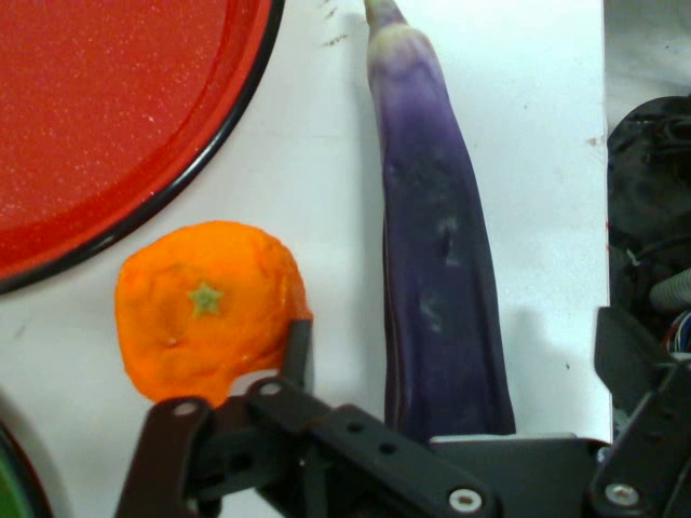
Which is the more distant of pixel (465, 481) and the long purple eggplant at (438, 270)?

The long purple eggplant at (438, 270)

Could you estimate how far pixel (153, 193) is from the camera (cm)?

20.6 centimetres

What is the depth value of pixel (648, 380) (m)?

0.150 metres

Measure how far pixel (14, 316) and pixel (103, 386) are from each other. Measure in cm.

4.1 centimetres

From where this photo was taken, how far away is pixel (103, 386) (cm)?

22.9 centimetres

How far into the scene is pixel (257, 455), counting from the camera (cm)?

13.1 centimetres

